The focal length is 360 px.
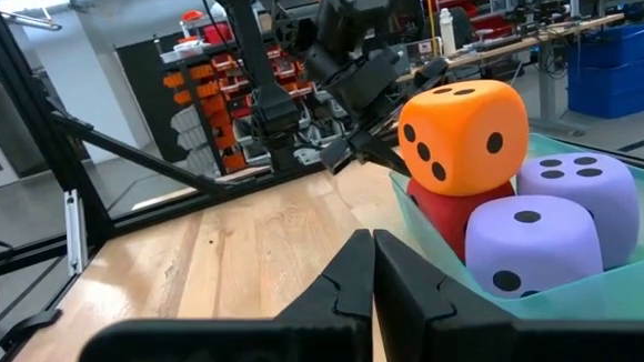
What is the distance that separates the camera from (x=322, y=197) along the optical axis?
59.5 cm

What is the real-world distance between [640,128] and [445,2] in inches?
83.31

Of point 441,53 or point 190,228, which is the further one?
point 441,53

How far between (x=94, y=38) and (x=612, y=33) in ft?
17.04

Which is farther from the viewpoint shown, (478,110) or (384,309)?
(478,110)

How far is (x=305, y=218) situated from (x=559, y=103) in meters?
3.13

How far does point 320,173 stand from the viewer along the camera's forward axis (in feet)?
2.31

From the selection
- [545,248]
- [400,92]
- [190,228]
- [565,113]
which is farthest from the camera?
[565,113]

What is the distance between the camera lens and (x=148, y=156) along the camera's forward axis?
2.175ft

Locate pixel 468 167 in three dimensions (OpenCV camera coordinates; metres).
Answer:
(0.108, -0.010, 0.263)

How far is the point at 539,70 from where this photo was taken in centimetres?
260.4

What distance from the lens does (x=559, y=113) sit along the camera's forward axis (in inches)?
112.25

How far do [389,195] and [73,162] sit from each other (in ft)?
1.75

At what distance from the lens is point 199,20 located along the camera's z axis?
333.7 centimetres

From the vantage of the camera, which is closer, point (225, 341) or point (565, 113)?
point (225, 341)

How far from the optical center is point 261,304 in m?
0.38

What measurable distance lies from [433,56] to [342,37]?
225.0 cm

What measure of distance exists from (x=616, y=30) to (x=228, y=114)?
2704mm

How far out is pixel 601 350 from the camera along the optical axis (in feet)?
0.11

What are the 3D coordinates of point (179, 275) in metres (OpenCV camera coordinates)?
(-0.187, 0.125, 0.478)

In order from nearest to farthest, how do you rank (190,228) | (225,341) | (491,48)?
(225,341), (190,228), (491,48)

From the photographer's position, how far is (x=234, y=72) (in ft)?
7.76

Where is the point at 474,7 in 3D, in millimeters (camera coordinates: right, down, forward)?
(1553, -1765, 3589)
